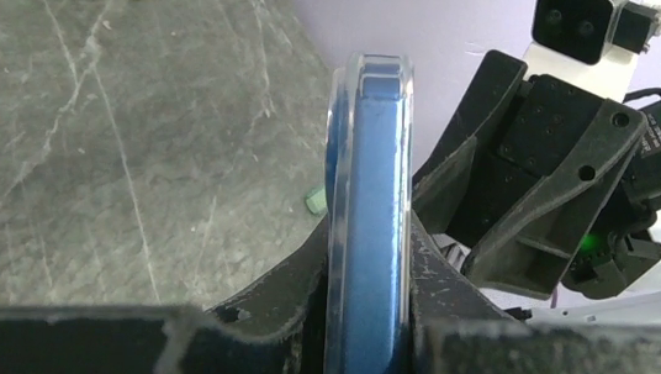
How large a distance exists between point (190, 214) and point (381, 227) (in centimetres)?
43.4

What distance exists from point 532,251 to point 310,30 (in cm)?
67.8

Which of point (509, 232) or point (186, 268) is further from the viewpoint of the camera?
point (186, 268)

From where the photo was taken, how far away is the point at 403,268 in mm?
72

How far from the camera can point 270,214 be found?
22.28 inches

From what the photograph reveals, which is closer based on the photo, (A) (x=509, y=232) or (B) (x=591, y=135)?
(A) (x=509, y=232)

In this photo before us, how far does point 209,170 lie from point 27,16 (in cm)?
19.1

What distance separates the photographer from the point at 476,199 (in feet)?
0.88

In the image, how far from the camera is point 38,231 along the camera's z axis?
0.38 metres

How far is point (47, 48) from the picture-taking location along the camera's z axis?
1.467ft

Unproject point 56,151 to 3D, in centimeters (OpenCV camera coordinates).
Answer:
(-19.9, -2.7, 41.6)

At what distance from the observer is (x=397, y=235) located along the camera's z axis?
72mm

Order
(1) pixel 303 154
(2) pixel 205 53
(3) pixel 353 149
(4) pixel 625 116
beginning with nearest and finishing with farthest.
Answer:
(3) pixel 353 149 < (4) pixel 625 116 < (2) pixel 205 53 < (1) pixel 303 154

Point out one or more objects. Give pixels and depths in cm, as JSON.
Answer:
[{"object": "phone", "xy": [371, 210], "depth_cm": 7.3}]

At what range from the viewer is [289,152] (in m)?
0.63

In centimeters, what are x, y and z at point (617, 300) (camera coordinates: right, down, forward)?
(28.4, 11.3, 50.2)

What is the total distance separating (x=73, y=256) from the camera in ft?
1.29

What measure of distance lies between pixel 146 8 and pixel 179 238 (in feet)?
0.81
